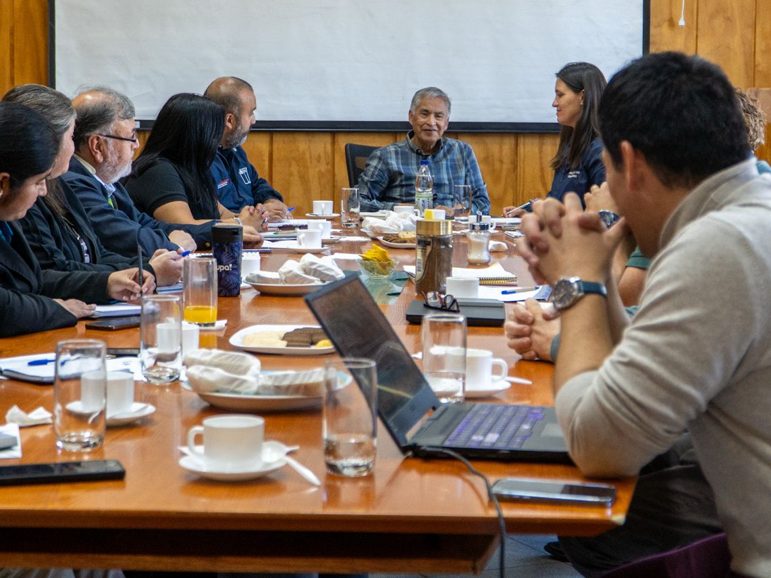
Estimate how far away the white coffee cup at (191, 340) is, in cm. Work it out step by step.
Edge pixels: (185, 321), (184, 355)
Actual size ≈ 6.2 cm
Apparent size = √((185 − 184)² + (355 − 321)²) = 34 px
Focal length ≈ 1040 px
Depth = focal length × actual size ÷ apparent size = 1040 × 6.2 ÷ 34 = 189.6 cm
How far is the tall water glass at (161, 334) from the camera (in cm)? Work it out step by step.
Edge pixels: (160, 294), (158, 384)
Actual size ≈ 14.6 cm
Apparent size = √((160 − 158)² + (384 − 294)²) = 90 px
Depth = focal length × actual size ÷ apparent size = 1040 × 14.6 ÷ 90 = 168.7 cm
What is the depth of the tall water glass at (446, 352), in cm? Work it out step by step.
Edge pixels: (444, 313), (444, 402)
Actual size ≈ 13.6 cm
Apparent size = 402 − 313 = 89 px
Depth = focal length × actual size ÷ apparent size = 1040 × 13.6 ÷ 89 = 158.9 cm
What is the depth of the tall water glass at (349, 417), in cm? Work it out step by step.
Edge pixels: (352, 358), (348, 476)
Actual size ≈ 14.3 cm
Apparent size = √((352 − 348)² + (476 − 358)²) = 118 px
Depth = focal length × actual size ÷ apparent size = 1040 × 14.3 ÷ 118 = 126.0 cm
